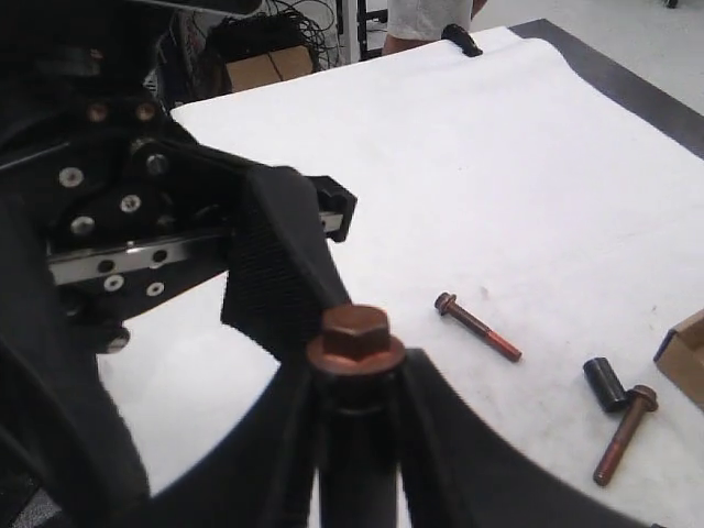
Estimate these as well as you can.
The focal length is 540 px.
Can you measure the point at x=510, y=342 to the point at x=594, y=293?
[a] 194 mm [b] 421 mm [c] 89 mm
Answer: c
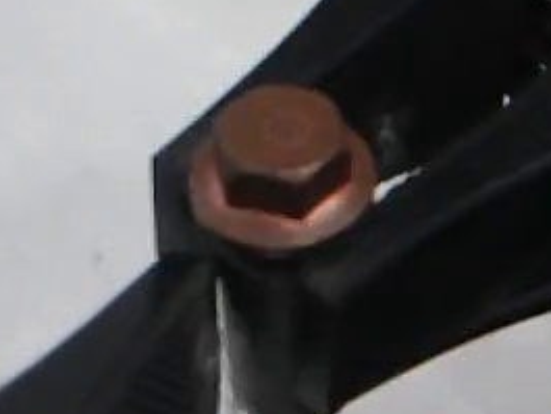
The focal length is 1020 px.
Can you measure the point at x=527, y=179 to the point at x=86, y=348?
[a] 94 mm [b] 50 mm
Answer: b
